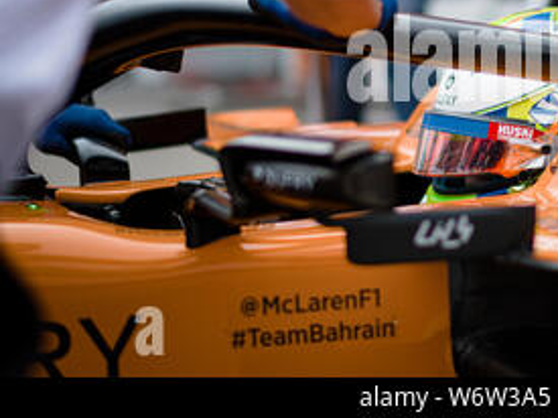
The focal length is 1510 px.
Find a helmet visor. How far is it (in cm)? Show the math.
Pixel: (479, 147)
Edge pixels: (419, 145), (556, 147)
Size in the image = sqrt((556 - 419)**2 + (147 - 145)**2) = 137 px
Real size ~ 21.0 cm
Distance from the camera = focal length * real size / size in the image = 1510 * 21.0 / 137 = 231.5 cm
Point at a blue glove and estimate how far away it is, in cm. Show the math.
Pixel: (317, 33)
Edge pixels: (256, 11), (396, 5)
Size in the image = sqrt((396 - 256)**2 + (11 - 5)**2) = 140 px
Real size ~ 17.3 cm
Distance from the camera = focal length * real size / size in the image = 1510 * 17.3 / 140 = 186.6 cm
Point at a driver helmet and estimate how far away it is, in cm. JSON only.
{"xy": [506, 116], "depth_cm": 231.5}
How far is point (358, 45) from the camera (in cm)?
197.7
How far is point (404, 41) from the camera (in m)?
1.990
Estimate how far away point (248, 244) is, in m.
1.950
